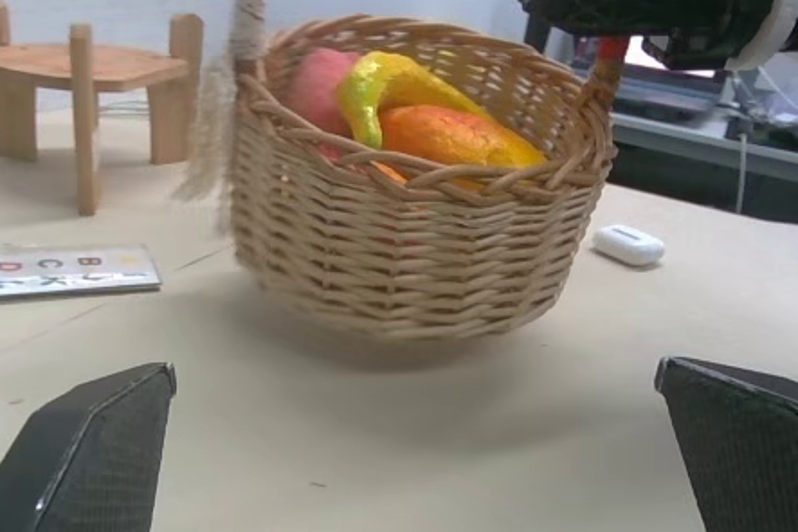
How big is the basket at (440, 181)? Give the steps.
Real size ~ 18.6 cm
Endpoints: (230, 171), (600, 189)
Size in pixels = sqrt((600 - 230)**2 + (189 - 171)**2) = 370 px
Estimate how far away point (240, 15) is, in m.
0.334
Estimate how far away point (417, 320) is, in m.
0.347
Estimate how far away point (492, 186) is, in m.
0.312
